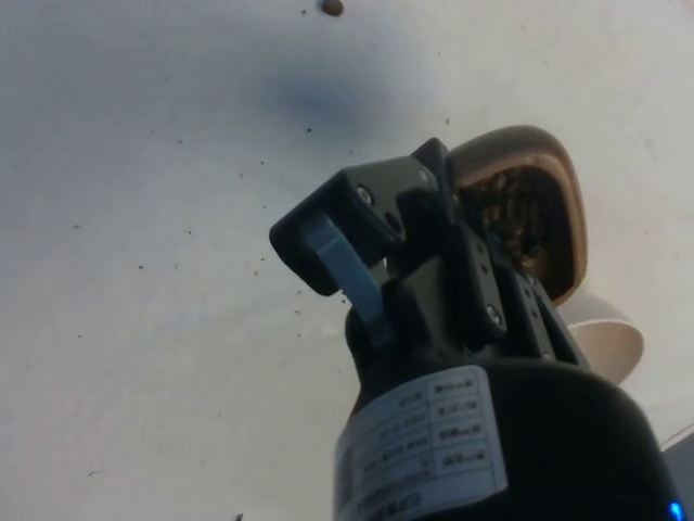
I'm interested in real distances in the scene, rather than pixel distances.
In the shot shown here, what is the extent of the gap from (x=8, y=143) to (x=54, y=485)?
0.313m

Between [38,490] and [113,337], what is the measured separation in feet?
0.612

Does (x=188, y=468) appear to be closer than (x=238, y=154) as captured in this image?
No

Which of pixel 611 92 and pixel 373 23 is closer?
pixel 373 23

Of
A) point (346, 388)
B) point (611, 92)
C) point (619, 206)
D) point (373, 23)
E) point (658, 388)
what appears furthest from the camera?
point (658, 388)

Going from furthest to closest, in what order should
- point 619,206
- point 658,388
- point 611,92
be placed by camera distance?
point 658,388 > point 619,206 > point 611,92

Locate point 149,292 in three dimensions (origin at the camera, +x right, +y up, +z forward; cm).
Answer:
(-12.0, -1.2, 39.6)

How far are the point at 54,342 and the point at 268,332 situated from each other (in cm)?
13.2

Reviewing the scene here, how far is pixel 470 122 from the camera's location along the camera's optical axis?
0.362 m

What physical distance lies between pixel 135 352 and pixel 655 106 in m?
0.353

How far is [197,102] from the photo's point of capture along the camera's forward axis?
0.316 metres

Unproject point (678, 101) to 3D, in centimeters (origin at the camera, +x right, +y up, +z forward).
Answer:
(19.2, 9.9, 38.7)

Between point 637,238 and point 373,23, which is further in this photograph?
point 637,238

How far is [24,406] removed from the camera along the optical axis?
44.1 cm

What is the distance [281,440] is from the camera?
547 mm

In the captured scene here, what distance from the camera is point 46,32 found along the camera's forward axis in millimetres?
277

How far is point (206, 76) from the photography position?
30.8 cm

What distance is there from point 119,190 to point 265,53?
0.104 m

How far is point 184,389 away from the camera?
47.0 cm

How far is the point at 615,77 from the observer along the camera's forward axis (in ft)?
1.195

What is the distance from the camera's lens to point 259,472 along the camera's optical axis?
1.884 ft

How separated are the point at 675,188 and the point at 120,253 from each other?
1.160ft

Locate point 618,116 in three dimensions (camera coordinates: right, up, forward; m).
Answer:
(0.156, 0.090, 0.385)
